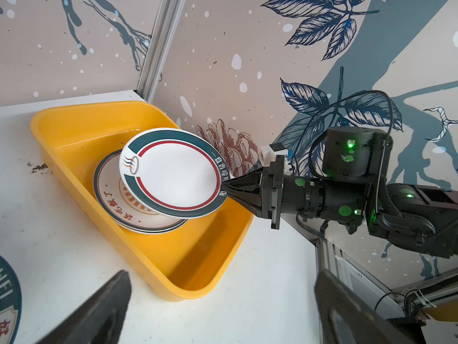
In camera coordinates, the white plate at x=132, y=215 has a depth of 31.2cm.
In camera coordinates, the yellow plastic bin at x=182, y=259 has a depth of 32.8cm.
Measured against the claw, the yellow plastic bin at x=182, y=259 lies left.
Taken left-right from the claw, the white plate at x=132, y=215 is located 14.2cm to the left.
